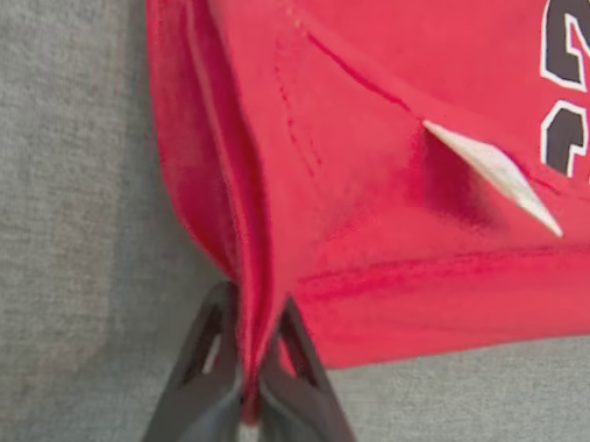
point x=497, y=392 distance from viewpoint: 18.9cm
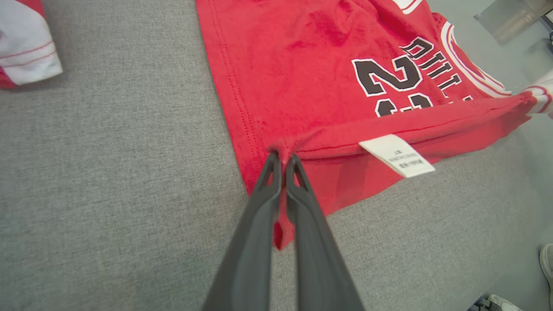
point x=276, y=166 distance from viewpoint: 9.3cm
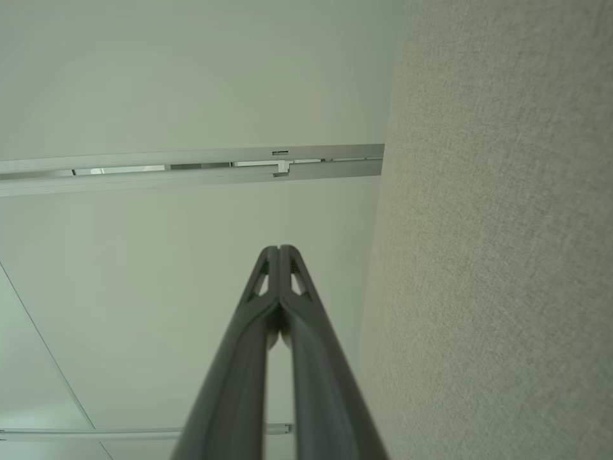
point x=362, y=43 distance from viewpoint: 59.0cm
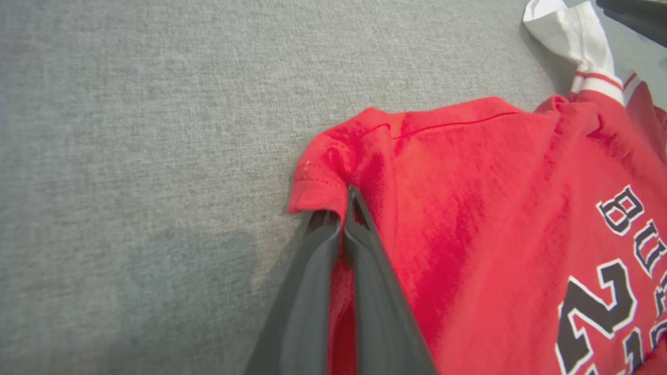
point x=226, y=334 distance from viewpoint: 7.9cm
